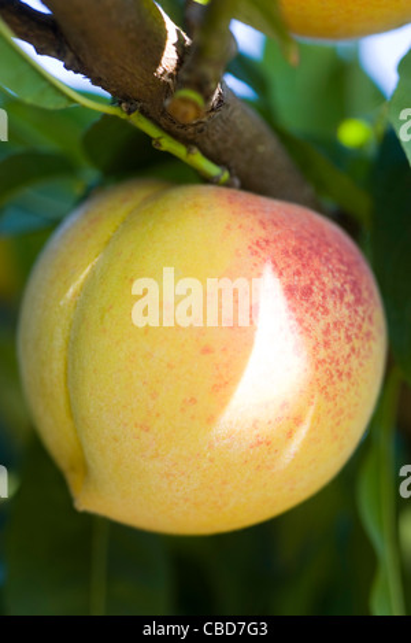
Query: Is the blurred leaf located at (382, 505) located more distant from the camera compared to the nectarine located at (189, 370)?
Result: yes
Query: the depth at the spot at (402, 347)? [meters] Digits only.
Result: 0.236
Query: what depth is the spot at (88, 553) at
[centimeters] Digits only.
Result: 27.3
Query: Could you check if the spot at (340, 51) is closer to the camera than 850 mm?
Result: yes
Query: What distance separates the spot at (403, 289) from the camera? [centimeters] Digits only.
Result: 23.5
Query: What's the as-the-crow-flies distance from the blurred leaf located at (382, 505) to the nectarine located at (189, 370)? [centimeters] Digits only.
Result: 8.0
